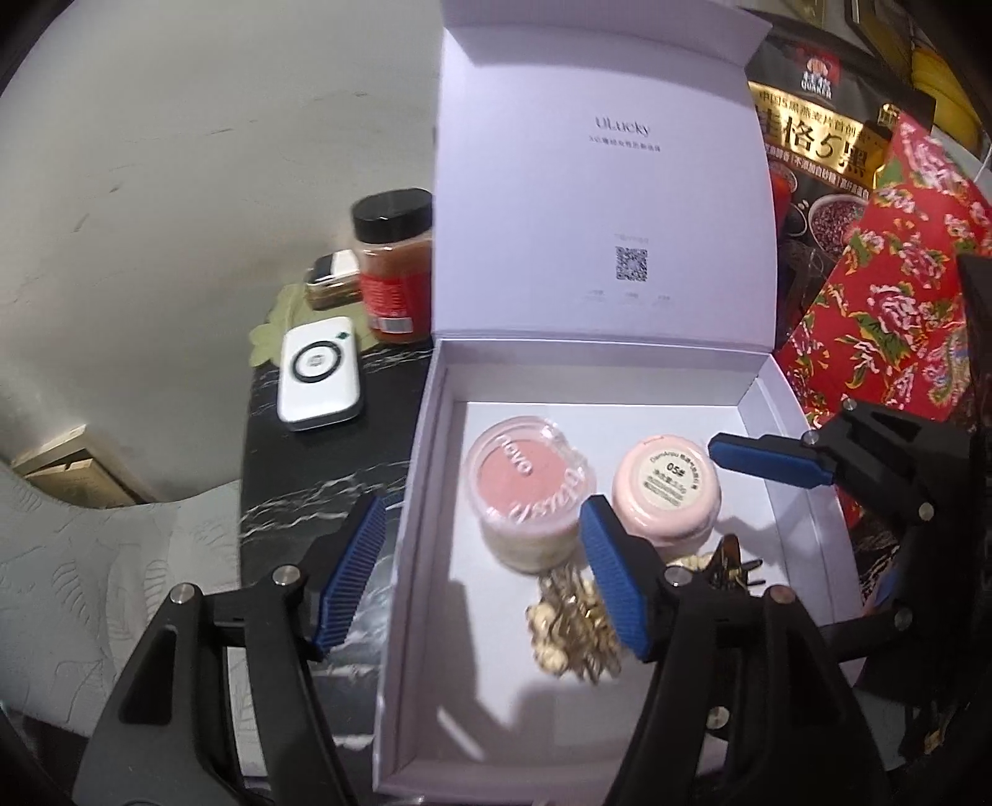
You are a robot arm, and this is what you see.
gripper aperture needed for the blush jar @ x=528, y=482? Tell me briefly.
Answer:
51 millimeters, roughly.
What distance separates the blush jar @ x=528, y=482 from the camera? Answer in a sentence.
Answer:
It's roughly 150 millimeters from the lens.
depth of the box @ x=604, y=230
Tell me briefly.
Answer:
About 192 millimeters from the camera.
